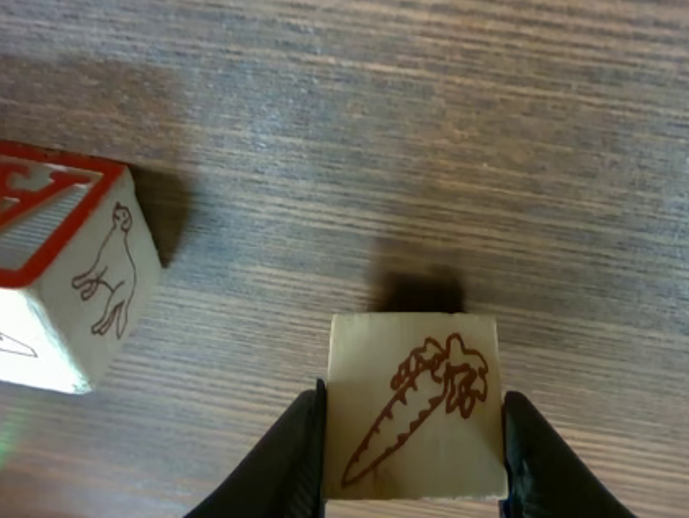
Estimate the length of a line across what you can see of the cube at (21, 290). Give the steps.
Actual size ≈ 4.1 cm
Opposite edges: (14, 381), (34, 147)
Size in the image = √((34 − 14)² + (381 − 147)²) = 235 px
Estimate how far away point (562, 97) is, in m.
0.074
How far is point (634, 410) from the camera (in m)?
0.129
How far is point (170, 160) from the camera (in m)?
0.092
